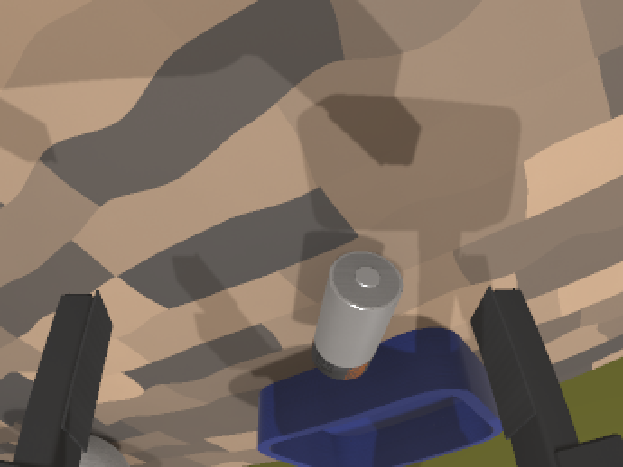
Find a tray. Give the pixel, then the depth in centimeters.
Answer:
(378, 390), 19.3 centimeters

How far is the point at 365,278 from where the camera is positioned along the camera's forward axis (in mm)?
151

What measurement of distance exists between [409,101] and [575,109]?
56 millimetres

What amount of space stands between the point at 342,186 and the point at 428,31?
5.5 cm

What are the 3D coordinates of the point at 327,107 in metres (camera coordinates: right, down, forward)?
(0.005, -0.034, 0.121)

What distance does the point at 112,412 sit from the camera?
0.859 feet

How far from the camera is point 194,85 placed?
11.3 cm

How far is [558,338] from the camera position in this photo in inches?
8.72

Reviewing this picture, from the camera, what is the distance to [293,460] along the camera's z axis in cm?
24.0

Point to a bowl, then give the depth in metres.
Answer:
(105, 466), 0.270 metres

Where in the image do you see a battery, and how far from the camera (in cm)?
(354, 312), 14.6 cm

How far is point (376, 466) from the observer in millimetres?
268

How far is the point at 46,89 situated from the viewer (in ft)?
0.351

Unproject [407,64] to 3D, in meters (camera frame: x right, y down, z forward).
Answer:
(0.026, -0.044, 0.112)

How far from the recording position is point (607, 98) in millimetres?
120
